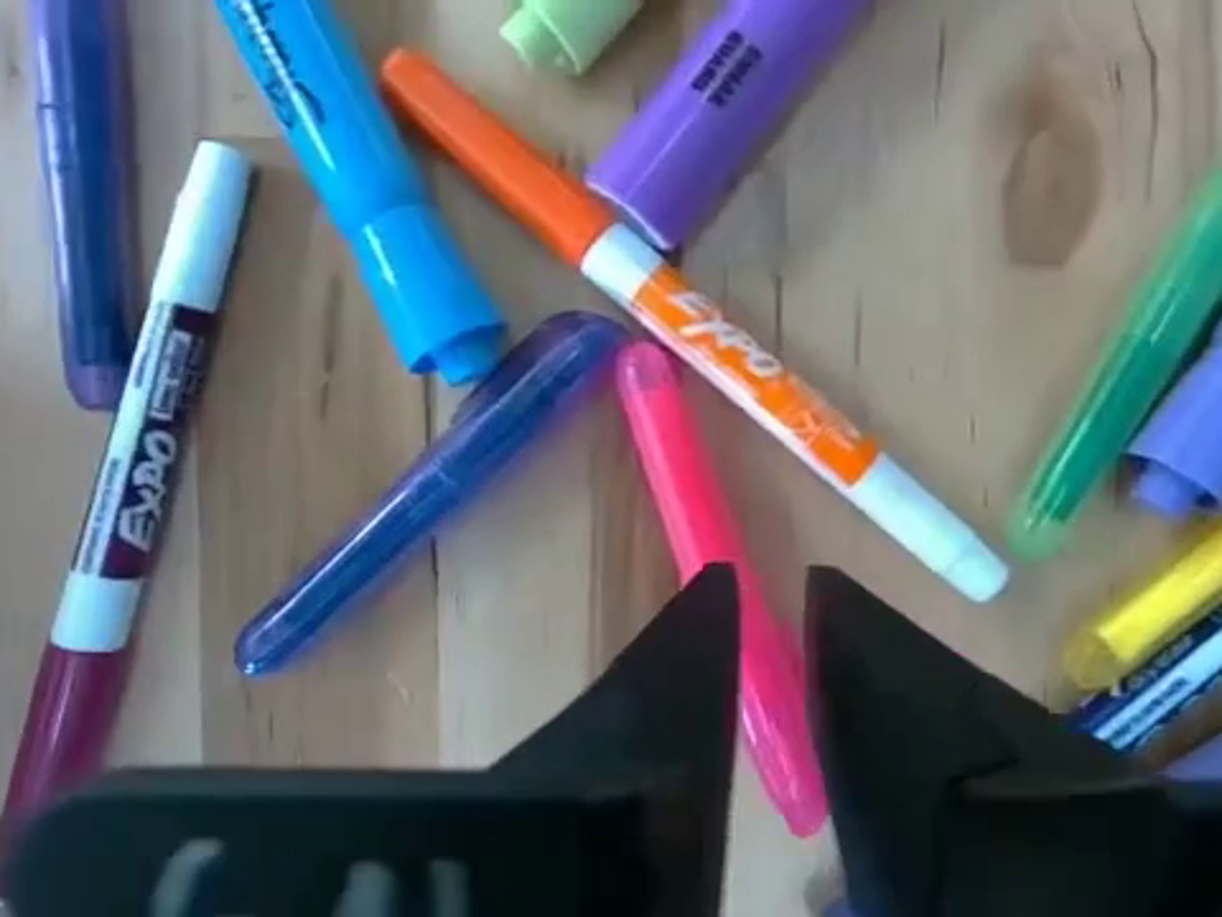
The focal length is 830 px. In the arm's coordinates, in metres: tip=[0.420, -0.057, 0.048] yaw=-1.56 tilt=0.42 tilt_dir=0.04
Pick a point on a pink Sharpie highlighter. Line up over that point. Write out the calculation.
Pink Sharpie highlighter: pixel (688, 495)
Going straight down, the gripper lands at: (770, 589)
Gap right in the image ≈ -0.015 m
Gap up in the image ≈ 0.016 m
Image right, in the arm's axes = (cos(yaw), sin(yaw)) = (cos(-1.56), sin(-1.56)) = (0.011, -1.000)
Image up, in the arm's axes = (-sin(yaw), cos(yaw)) = (1.000, 0.011)
Move = gap right × image right + gap up × image up = -0.015 × (0.011, -1.000) + 0.016 × (1.000, 0.011) = (0.016, 0.015) m
Target = tip + move = (0.420, -0.057) + (0.016, 0.015) = (0.436, -0.042) m
Distance to move = √(0.016² + 0.015²) = 0.022 m
Lined up already (within 0.02 m)? 0.022 ≥ 0.02, so no
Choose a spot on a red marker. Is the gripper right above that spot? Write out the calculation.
Red marker: pixel (77, 678)
Going straight down, the gripper lands at: (770, 589)
Gap right in the image ≈ -0.118 m
Gap up in the image ≈ -0.015 m
Image right, in the arm's axes = (cos(yaw), sin(yaw)) = (cos(-1.56), sin(-1.56)) = (0.011, -1.000)
Image up, in the arm's axes = (-sin(yaw), cos(yaw)) = (1.000, 0.011)
Move = gap right × image right + gap up × image up = -0.118 × (0.011, -1.000) + (-0.015) × (1.000, 0.011) = (-0.016, 0.118) m
Target = tip + move = (0.420, -0.057) + (-0.016, 0.118) = (0.404, 0.061) m
Distance to move = √((-0.016)² + 0.118²) = 0.119 m
Lined up (within 0.02 m)? 0.119 ≥ 0.02, so no
